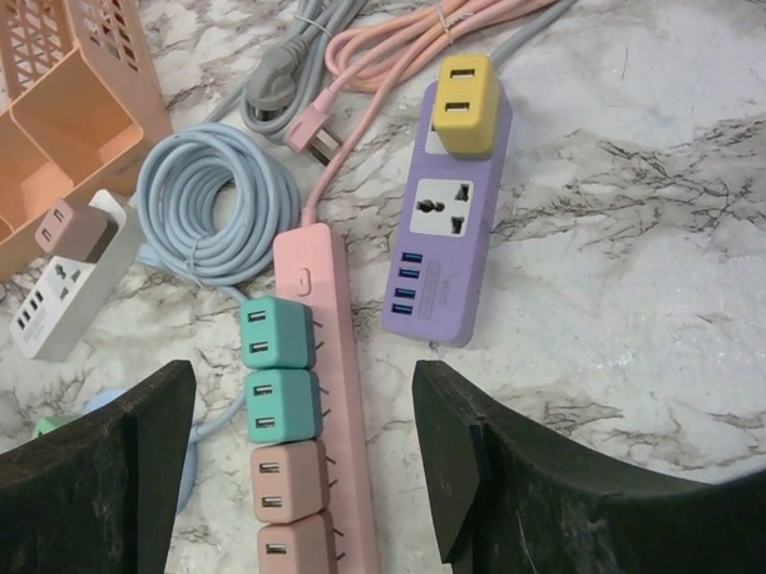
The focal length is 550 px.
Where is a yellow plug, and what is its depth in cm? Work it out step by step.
Pixel: (468, 87)
Endpoints: (460, 157), (472, 55)
Apparent size = sqrt((472 - 460)**2 + (157 - 55)**2) = 103 px
Real size ~ 5.3 cm
Distance = focal length * real size / apparent size = 550 * 5.3 / 103 = 28.3 cm
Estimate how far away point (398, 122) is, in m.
0.373
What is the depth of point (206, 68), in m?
0.461
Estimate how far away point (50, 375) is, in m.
0.492
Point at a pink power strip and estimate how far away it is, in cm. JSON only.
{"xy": [309, 247], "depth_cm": 35.7}
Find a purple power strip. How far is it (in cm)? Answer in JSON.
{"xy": [453, 184], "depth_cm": 31.8}
